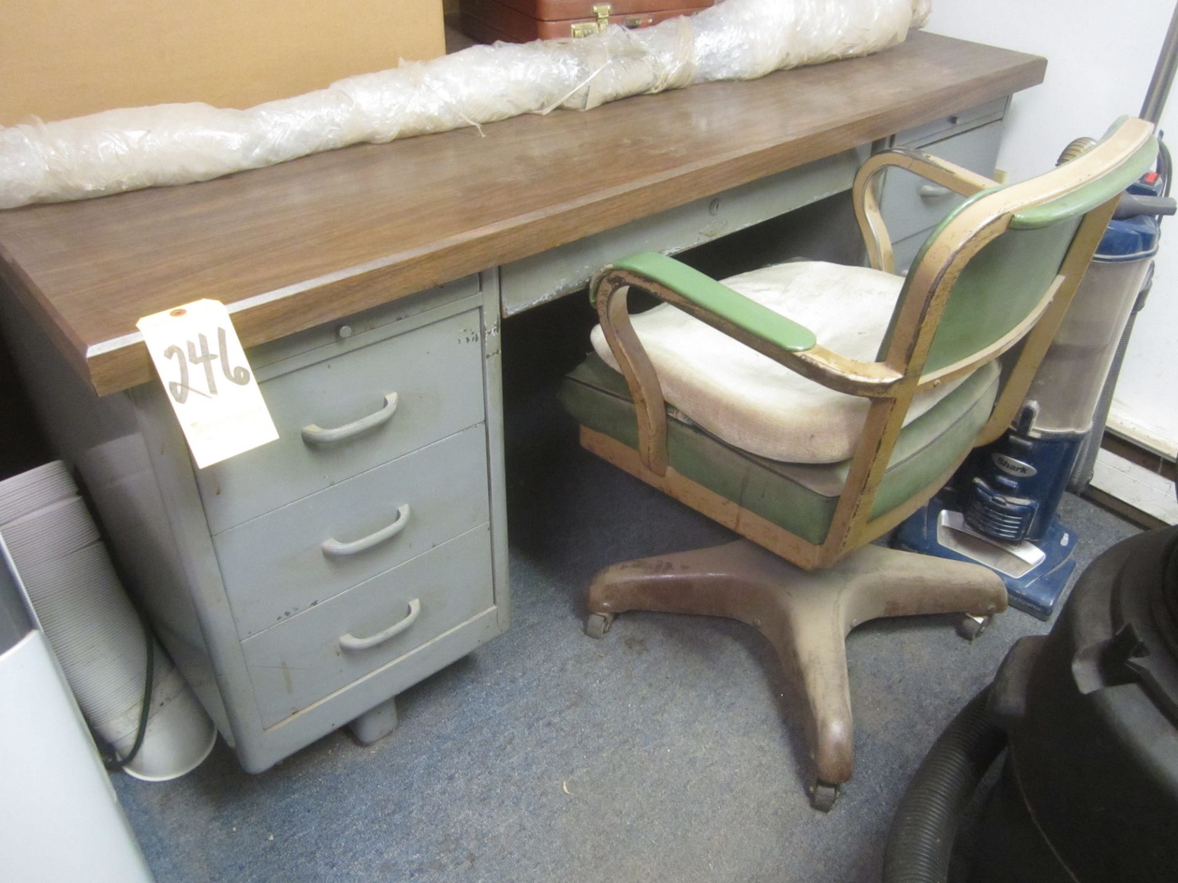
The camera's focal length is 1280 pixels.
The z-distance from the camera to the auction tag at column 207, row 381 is 1.150 meters.
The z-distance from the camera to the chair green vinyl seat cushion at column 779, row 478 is 1.433 meters.
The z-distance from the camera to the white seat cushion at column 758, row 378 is 1.461 meters.
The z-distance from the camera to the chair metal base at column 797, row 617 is 1.686 meters.
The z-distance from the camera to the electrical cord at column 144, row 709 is 1.580 meters.
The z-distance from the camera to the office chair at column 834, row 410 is 1.387 meters.
